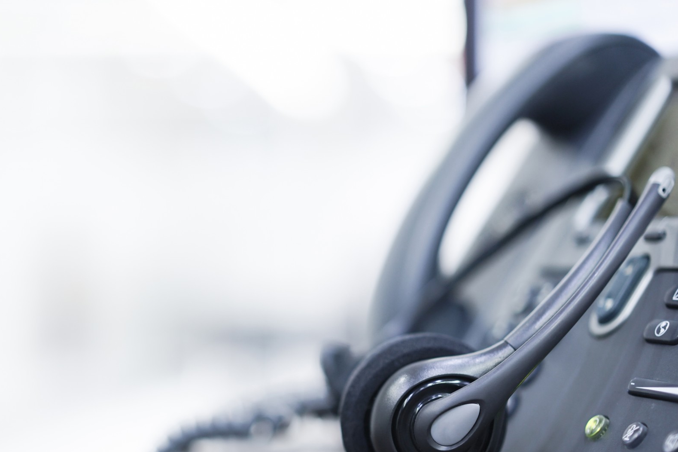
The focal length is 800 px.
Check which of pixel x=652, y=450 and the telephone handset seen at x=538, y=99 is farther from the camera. telephone handset seen at x=538, y=99
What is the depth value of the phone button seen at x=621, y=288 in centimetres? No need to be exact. 26
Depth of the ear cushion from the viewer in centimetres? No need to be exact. 25
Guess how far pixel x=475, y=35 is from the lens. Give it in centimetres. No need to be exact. 44
